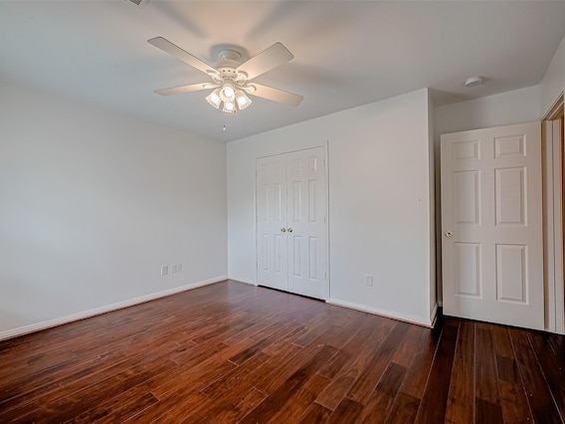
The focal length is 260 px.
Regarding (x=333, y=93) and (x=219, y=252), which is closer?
(x=333, y=93)

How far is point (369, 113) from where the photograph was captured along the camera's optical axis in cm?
308

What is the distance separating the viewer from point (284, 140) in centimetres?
385

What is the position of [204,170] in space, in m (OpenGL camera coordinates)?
(-1.28, 0.67, -4.21)

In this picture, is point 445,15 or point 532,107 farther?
point 532,107

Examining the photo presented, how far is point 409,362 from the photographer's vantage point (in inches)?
81.4

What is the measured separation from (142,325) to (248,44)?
9.24 feet

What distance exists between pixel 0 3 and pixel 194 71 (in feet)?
3.85

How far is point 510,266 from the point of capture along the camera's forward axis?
106 inches

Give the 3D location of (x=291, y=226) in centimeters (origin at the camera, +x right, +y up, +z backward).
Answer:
(13, -21, -383)

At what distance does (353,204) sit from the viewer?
3217 mm

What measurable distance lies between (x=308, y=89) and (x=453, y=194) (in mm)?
1916

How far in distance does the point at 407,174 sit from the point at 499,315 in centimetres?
168

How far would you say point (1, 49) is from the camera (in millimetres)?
1872

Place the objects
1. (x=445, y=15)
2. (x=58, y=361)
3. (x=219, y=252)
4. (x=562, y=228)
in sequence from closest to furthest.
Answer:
(x=445, y=15), (x=58, y=361), (x=562, y=228), (x=219, y=252)

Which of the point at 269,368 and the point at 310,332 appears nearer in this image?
the point at 269,368

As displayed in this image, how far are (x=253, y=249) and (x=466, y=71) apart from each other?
3388mm

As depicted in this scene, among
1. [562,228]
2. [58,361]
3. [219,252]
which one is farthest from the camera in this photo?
[219,252]

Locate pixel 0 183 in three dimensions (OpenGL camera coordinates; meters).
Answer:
(-2.64, 0.26, -2.33)

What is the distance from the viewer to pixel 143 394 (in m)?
1.67

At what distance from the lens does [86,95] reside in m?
2.65

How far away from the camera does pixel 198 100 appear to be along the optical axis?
9.22ft

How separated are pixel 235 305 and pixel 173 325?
0.81m
